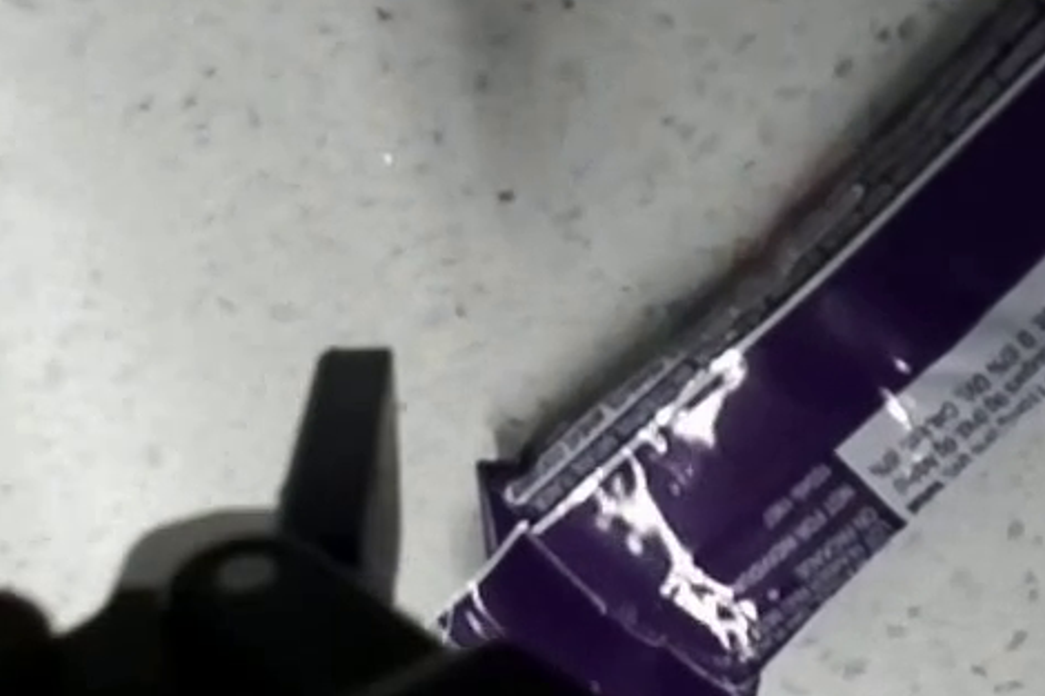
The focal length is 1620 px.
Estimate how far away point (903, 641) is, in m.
0.232
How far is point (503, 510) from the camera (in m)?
0.208
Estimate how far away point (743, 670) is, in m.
0.207
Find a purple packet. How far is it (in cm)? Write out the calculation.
Position in the image: (979, 263)
Endpoints: (815, 197), (1016, 422)
Apparent span = √((1016 - 815)² + (422 - 197)²) = 302 px
Real span ≈ 3.5 cm
Distance from the camera = focal length × real span / apparent span = 1620 × 3.5 / 302 = 18.8 cm
